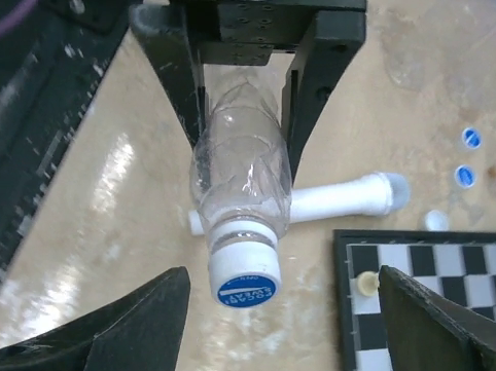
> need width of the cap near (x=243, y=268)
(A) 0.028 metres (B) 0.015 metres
(A) 0.028 metres
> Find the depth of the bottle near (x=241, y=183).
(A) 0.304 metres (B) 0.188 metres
(B) 0.188 metres
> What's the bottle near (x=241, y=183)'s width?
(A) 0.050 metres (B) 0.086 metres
(A) 0.050 metres
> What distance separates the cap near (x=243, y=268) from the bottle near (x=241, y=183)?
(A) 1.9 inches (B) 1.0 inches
(A) 1.9 inches
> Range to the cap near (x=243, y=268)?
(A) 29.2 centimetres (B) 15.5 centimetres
(B) 15.5 centimetres
